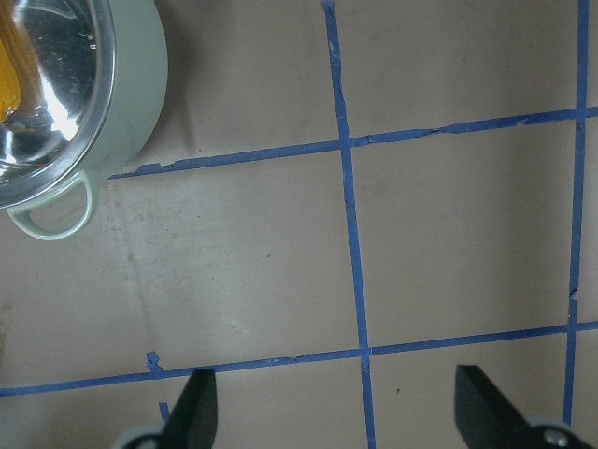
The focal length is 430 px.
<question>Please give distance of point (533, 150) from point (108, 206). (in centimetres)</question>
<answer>~44.0 cm</answer>
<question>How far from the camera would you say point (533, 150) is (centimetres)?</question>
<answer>~43.6 cm</answer>
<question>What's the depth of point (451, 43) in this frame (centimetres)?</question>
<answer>~41.0 cm</answer>
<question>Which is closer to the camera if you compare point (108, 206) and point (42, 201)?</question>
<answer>point (42, 201)</answer>
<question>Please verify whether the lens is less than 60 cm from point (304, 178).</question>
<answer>yes</answer>
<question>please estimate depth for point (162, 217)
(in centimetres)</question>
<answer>~45.5 cm</answer>
